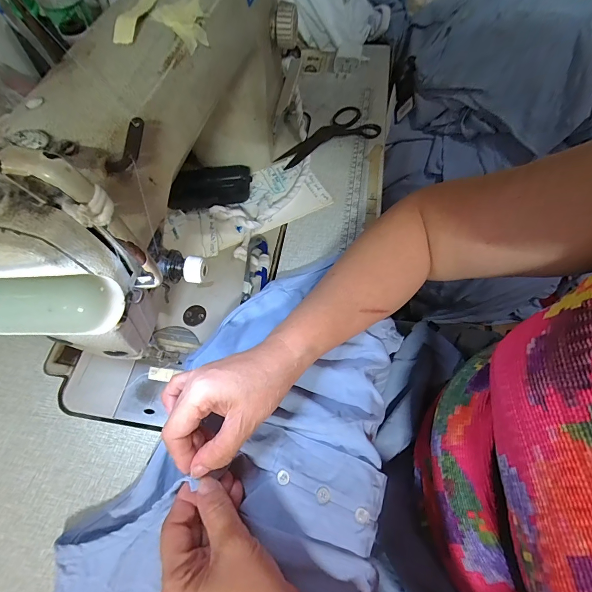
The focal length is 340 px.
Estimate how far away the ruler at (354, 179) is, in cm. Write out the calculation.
Opposite edges: (368, 89), (350, 244)
Actual size across the line of sight ≈ 22.1 cm
Size in the image = √((368 − 350)² + (244 − 89)²) = 156 px
Depth = focal length × actual size / size in the image = 340 × 22.1 / 156 = 48.2 cm
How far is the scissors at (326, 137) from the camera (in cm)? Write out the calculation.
Opposite edges: (275, 161), (378, 124)
Actual size across the line of sight ≈ 15.9 cm
Size in the image = √((378 − 275)² + (161 − 124)²) = 109 px
Depth = focal length × actual size / size in the image = 340 × 15.9 / 109 = 49.6 cm
